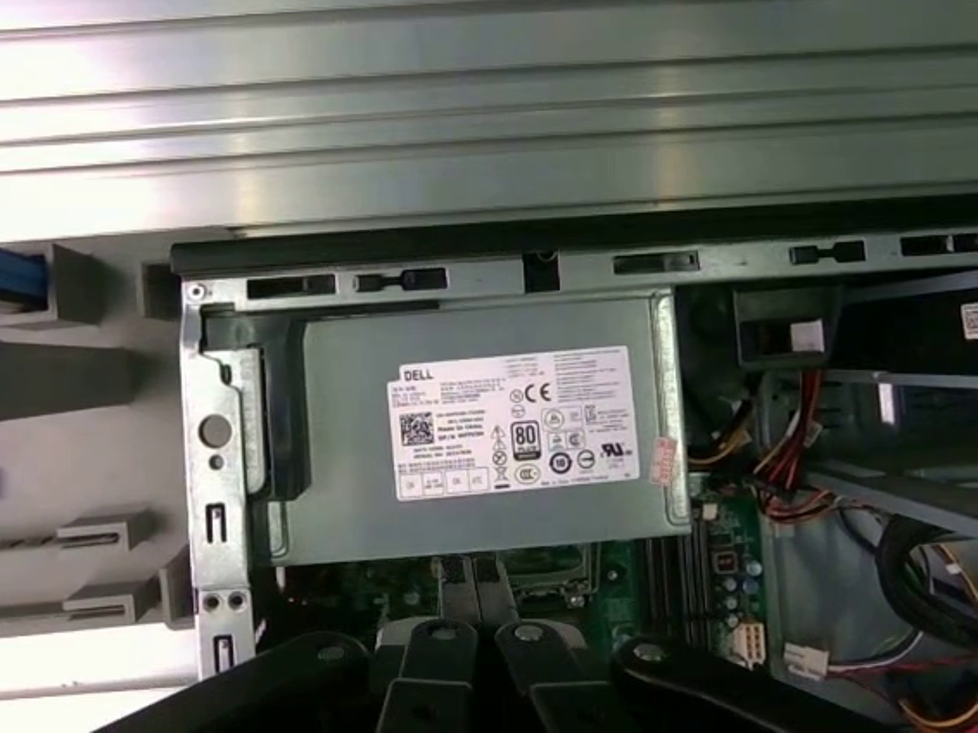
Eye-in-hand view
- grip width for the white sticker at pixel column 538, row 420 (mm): 42
